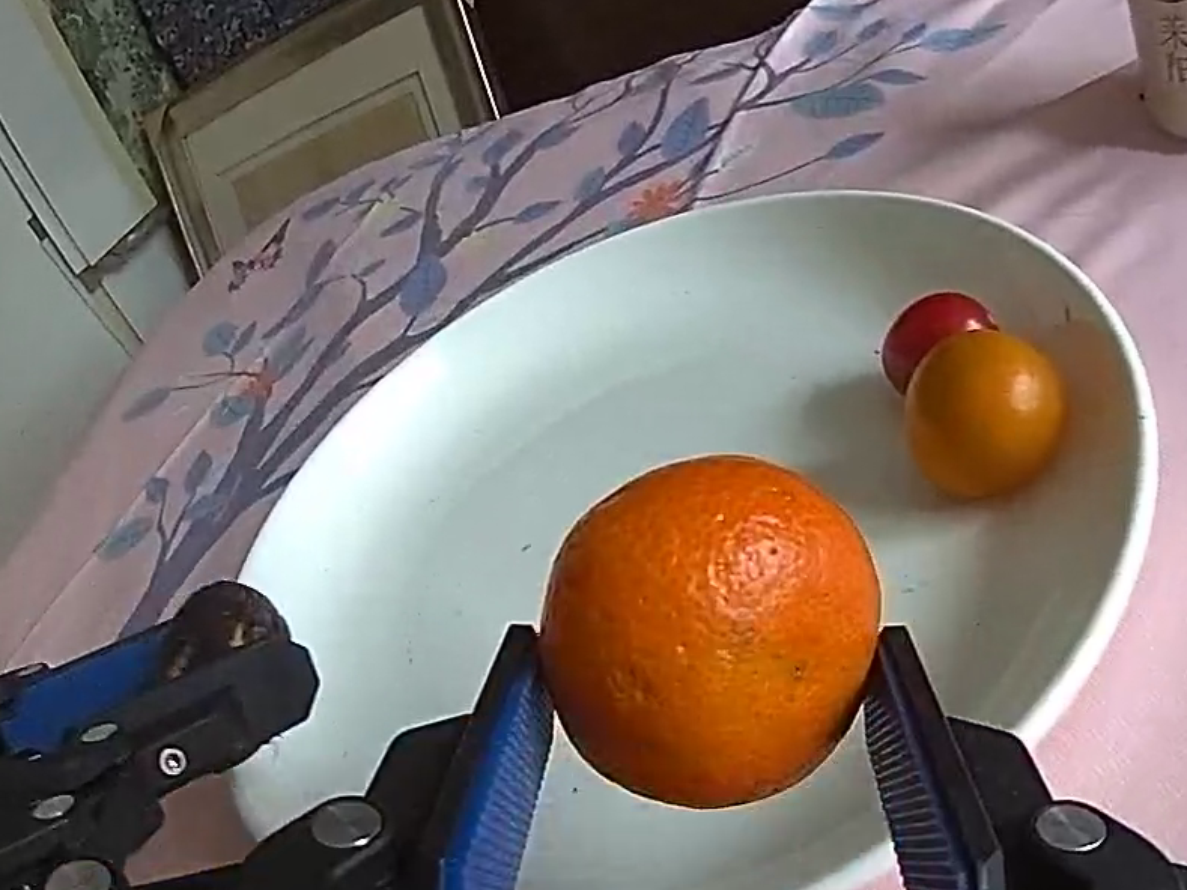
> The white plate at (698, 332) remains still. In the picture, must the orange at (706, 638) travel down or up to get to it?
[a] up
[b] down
[a]
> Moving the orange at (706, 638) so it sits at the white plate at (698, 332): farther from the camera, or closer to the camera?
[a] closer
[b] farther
[b]
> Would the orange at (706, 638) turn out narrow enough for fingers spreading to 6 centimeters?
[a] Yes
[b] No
[a]
